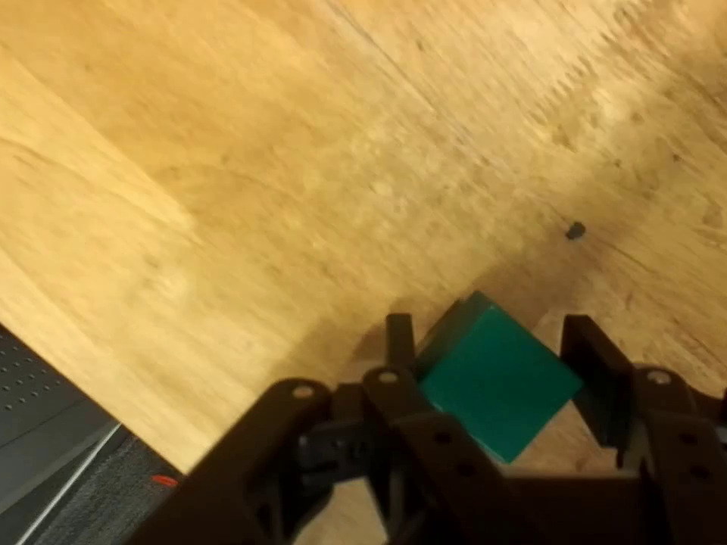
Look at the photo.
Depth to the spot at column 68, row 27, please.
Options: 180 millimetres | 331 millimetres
180 millimetres
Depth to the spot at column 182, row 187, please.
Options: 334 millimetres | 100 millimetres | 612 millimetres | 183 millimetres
183 millimetres
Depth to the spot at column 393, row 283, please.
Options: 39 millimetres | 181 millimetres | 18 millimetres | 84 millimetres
181 millimetres
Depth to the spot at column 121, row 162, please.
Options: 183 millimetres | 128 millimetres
183 millimetres
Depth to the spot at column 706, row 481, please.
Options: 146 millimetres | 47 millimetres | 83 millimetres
83 millimetres
